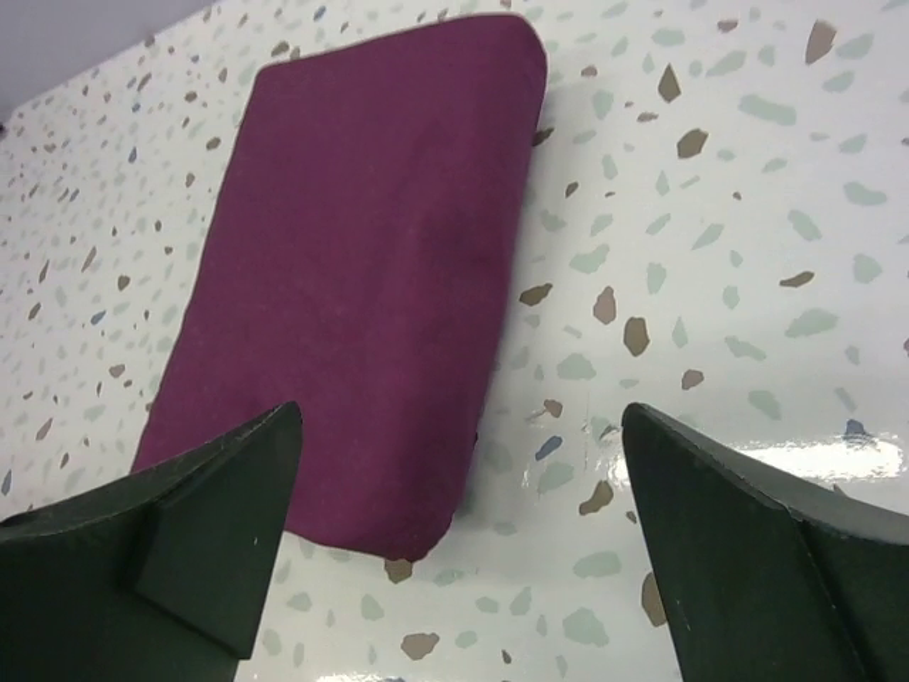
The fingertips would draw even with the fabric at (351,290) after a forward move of 120 millimeters.
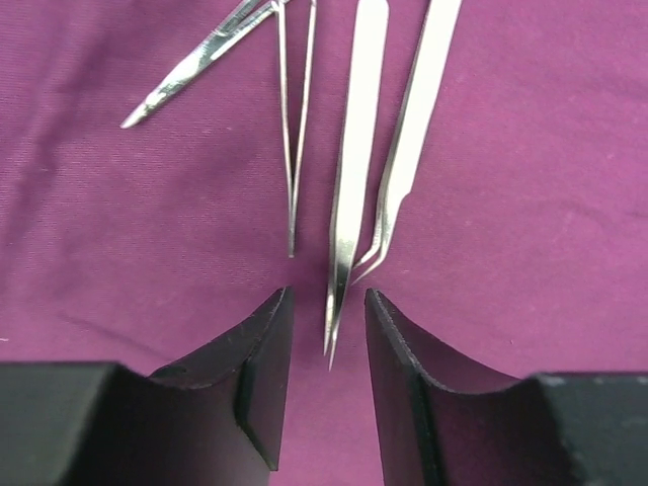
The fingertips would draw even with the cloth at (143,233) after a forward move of 12 millimeters.
